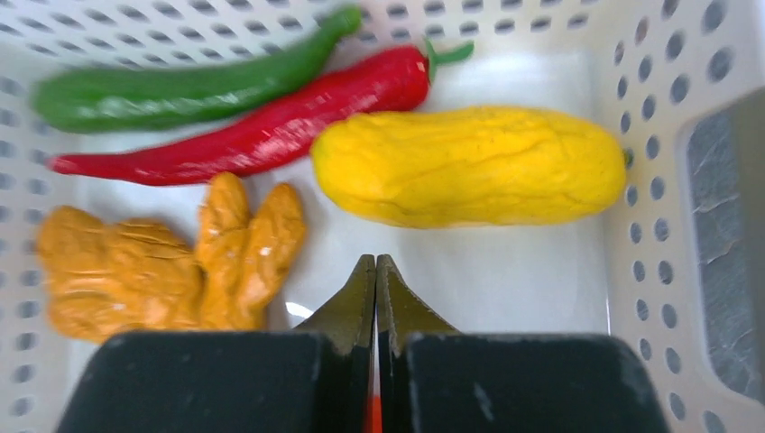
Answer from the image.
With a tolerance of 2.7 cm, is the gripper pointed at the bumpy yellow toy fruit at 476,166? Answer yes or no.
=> No
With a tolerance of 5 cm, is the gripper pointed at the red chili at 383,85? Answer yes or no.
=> Yes
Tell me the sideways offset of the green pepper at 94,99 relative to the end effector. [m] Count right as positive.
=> -0.128
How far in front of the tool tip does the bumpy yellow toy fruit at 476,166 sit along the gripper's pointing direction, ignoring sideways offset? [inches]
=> 0.8
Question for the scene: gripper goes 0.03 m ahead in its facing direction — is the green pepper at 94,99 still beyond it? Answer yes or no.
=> Yes
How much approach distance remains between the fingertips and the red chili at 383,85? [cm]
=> 6.3
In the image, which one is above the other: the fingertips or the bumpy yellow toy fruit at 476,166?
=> The bumpy yellow toy fruit at 476,166
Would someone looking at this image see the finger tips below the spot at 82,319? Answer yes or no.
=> No
